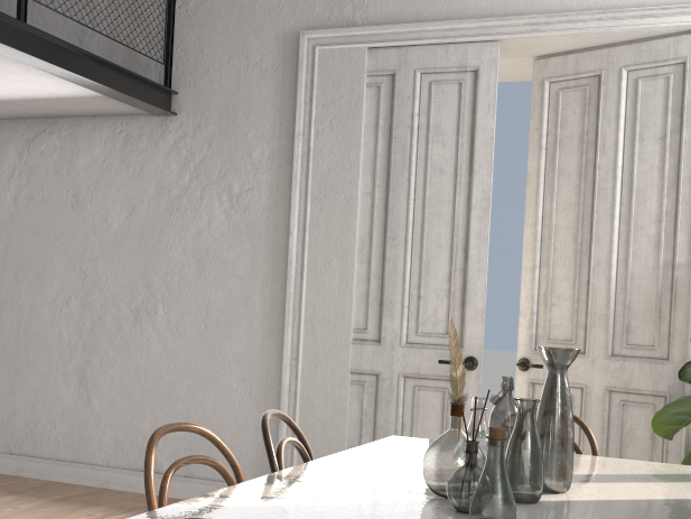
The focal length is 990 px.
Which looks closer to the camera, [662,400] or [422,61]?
[662,400]

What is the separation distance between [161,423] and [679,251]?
3275 millimetres

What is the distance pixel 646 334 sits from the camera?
17.9 ft

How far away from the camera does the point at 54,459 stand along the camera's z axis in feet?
21.5

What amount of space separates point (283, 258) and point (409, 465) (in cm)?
324

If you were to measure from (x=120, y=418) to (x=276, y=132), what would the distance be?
6.94 ft

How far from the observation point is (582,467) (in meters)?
3.14

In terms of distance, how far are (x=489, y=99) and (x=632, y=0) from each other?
2.93 feet

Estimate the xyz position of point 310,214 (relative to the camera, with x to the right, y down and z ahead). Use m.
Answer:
(-0.21, -0.27, 6.05)

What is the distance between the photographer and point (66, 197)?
6670mm

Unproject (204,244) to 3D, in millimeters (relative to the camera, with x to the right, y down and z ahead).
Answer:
(-897, -93, 6288)

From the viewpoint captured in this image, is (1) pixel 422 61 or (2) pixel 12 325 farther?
(2) pixel 12 325

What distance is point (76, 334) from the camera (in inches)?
259

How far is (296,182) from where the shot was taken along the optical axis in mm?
6065

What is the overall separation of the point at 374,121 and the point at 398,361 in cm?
143

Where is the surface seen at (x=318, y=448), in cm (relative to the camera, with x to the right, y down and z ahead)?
(-16, 114, 592)

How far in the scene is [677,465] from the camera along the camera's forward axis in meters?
3.33

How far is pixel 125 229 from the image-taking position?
6.49 m

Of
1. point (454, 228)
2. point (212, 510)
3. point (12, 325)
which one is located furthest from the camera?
point (12, 325)

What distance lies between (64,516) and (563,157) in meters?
3.54

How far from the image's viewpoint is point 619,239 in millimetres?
5618

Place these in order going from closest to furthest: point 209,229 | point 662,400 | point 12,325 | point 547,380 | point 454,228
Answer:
point 547,380 → point 662,400 → point 454,228 → point 209,229 → point 12,325

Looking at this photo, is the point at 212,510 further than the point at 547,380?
No
